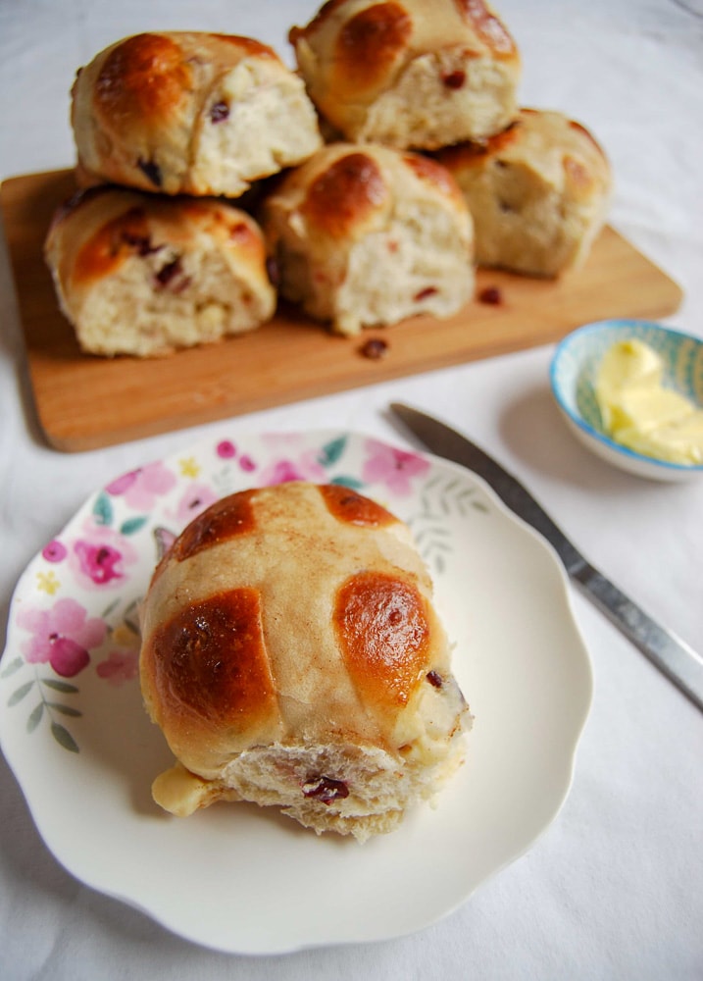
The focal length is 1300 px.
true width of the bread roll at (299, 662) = 8 centimetres
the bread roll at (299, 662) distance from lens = 33 centimetres
